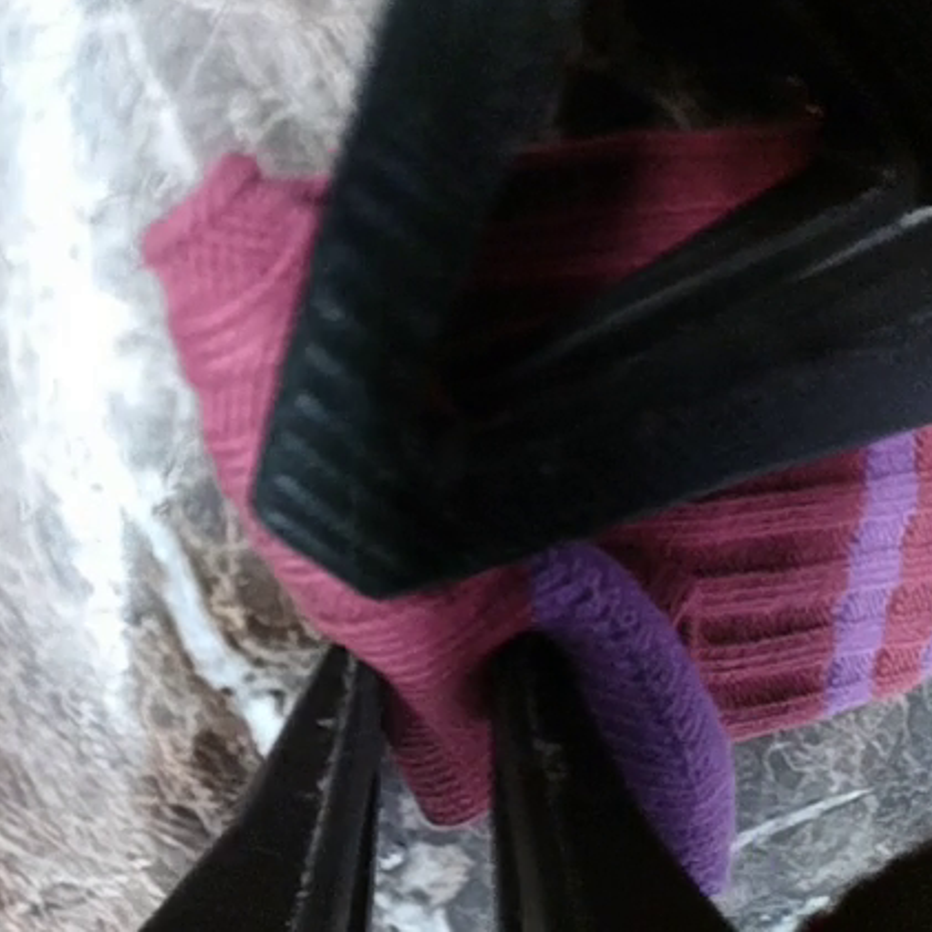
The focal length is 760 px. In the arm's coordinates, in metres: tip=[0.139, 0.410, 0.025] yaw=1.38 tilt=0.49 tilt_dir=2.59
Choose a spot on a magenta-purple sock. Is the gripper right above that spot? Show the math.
Magenta-purple sock: pixel (645, 694)
Where the gripper would land: (439, 672)
Error right in the image ~ 0.022 m
Error up in the image ~ -0.003 m
Image right, in the arm's axes = (cos(yaw), sin(yaw)) = (cos(1.38), sin(1.38)) = (0.190, 0.982)
Image up, in the arm's axes = (-sin(yaw), cos(yaw)) = (-0.982, 0.190)
Move = error right * image right + error up * image up = 0.022 * (0.190, 0.982) + (-0.003) * (-0.982, 0.190) = (0.007, 0.021) m
Target = tip + move = (0.139, 0.410) + (0.007, 0.021) = (0.146, 0.431) m
Distance to move = sqrt(0.007**2 + 0.021**2) = 0.022 m
Lined up (within 0.02 m)? 0.022 >= 0.02, so no
